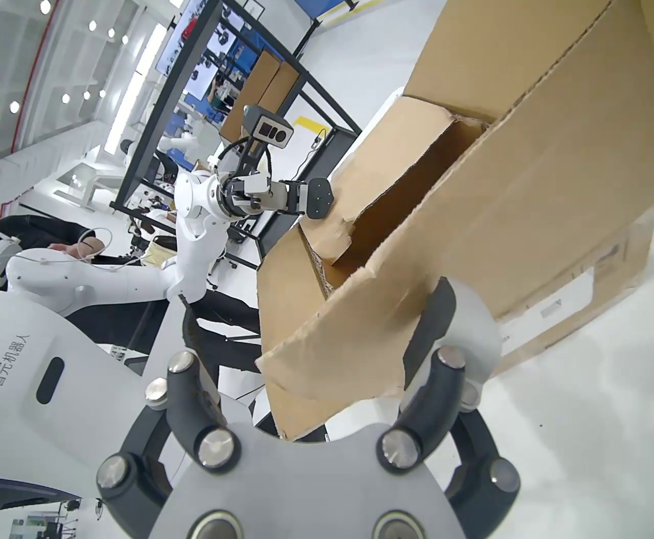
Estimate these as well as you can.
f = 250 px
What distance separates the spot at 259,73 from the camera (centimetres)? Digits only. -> 76.6
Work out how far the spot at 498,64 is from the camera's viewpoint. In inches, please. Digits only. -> 8.2
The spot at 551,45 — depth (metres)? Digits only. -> 0.168
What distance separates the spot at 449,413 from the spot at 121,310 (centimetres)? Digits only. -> 91.2
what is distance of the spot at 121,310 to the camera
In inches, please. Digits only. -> 28.3
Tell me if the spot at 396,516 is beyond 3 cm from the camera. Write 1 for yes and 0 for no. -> 1
